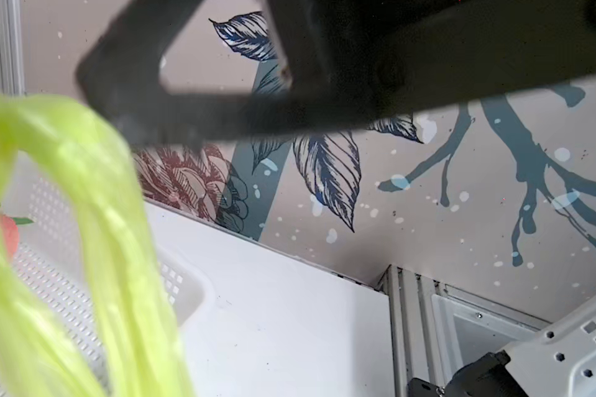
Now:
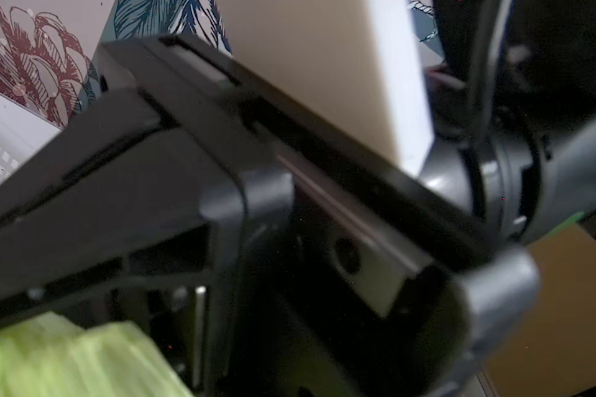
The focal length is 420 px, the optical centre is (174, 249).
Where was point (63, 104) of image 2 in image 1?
[210, 202]
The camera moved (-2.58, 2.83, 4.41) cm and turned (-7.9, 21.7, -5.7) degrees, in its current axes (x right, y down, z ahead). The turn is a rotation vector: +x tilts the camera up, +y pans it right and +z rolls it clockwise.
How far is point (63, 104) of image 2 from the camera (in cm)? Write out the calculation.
Same point in image 1: (210, 202)
Lens distortion: small, but non-square pixels can throw off triangulation
Depth ~ 67.5 cm
